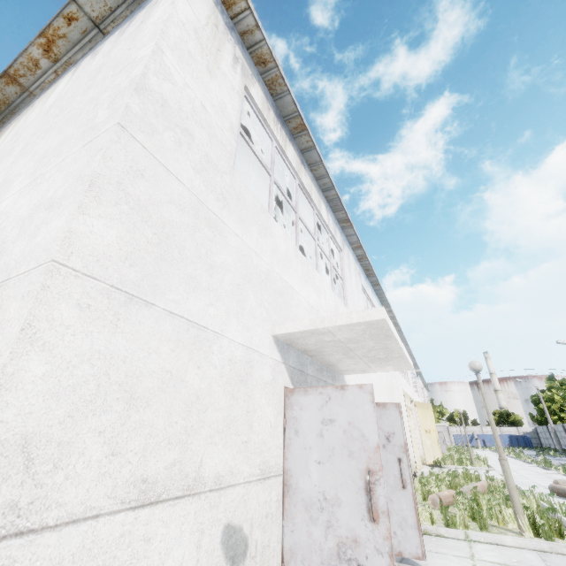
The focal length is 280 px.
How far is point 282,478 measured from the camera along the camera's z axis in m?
3.38

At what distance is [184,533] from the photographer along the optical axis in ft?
6.84

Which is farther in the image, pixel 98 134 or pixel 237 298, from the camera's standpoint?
pixel 237 298

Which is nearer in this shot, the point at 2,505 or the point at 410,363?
the point at 2,505

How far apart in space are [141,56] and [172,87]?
0.44 meters

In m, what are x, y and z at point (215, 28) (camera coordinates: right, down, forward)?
(-1.02, -3.83, 4.27)

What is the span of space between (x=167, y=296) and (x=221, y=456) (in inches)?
60.4

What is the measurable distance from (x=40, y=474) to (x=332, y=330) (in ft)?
9.54

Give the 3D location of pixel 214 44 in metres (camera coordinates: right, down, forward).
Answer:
(-1.00, -3.48, 4.13)

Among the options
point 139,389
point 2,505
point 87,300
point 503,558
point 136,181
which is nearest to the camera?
point 2,505

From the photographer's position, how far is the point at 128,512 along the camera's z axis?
1.78 metres

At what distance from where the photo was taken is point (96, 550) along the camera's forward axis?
1.59m

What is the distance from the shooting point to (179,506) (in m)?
2.10

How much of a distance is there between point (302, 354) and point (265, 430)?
1.55 metres

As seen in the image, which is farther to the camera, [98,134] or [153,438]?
[98,134]

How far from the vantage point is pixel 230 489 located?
2590 millimetres

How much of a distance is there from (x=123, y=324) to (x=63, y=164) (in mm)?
1703

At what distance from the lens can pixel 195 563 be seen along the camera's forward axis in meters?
2.11

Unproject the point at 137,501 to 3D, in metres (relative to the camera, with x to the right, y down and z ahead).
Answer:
(-0.94, 1.42, 1.84)

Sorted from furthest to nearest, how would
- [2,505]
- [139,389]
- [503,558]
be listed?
[503,558], [139,389], [2,505]

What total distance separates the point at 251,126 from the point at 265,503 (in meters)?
7.04

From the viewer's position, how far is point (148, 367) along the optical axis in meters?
2.10

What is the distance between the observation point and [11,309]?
167 cm
